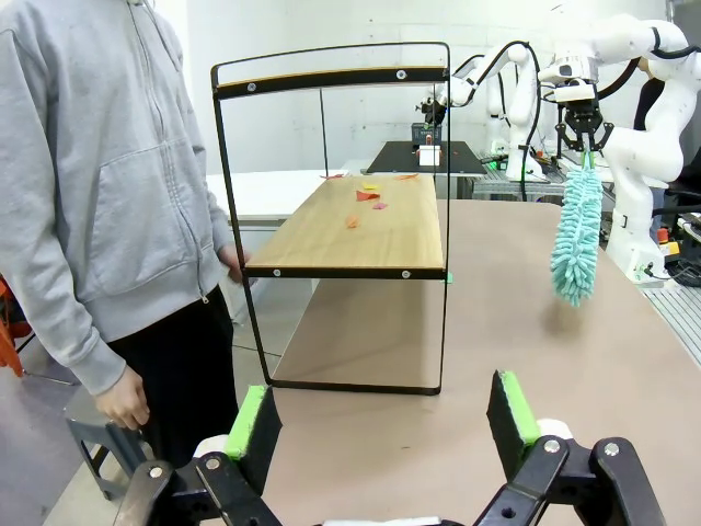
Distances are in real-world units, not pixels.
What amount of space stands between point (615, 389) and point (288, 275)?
40.5 cm

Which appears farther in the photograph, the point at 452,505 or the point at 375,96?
the point at 375,96

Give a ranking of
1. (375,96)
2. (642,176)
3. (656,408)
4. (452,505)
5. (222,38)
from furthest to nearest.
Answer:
1. (375,96)
2. (222,38)
3. (642,176)
4. (656,408)
5. (452,505)

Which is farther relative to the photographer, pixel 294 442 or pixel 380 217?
pixel 380 217

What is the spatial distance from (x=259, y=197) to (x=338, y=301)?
733 millimetres

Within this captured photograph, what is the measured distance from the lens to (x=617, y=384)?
407 mm

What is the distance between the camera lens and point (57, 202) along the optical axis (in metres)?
0.423

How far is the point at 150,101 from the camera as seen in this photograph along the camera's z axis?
511 millimetres

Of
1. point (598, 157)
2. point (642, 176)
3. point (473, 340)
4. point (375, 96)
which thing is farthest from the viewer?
point (375, 96)

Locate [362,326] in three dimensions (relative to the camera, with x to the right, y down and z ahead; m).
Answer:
(0.005, 0.062, 0.570)

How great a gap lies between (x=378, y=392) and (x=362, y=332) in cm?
12.7

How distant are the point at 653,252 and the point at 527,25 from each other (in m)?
2.890

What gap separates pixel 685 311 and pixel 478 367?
27.60 inches

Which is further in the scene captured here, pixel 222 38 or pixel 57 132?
pixel 222 38

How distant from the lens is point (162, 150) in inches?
21.28

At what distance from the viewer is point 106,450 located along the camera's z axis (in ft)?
3.804

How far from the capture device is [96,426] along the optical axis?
837 millimetres

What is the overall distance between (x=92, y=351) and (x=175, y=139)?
13.94 inches

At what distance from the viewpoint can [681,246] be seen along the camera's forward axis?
0.963 m

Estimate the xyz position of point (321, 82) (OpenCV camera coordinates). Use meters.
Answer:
(-0.031, -0.167, 0.300)

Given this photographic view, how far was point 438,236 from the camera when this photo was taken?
428 millimetres

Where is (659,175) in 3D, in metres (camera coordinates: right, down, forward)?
(0.722, -0.257, 0.730)

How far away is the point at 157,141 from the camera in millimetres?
530
